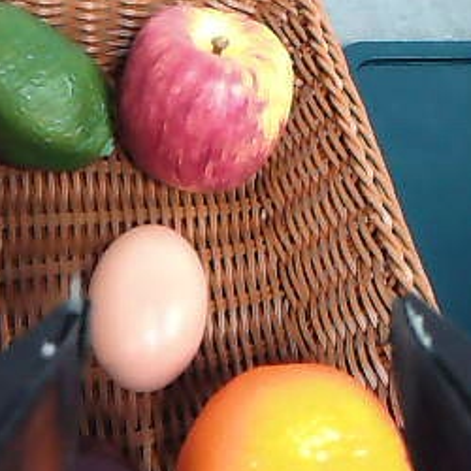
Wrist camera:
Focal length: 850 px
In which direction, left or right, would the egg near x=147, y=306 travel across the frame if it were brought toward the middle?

right

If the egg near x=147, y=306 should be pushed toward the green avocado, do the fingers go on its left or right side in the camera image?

right

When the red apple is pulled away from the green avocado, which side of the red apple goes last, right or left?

left

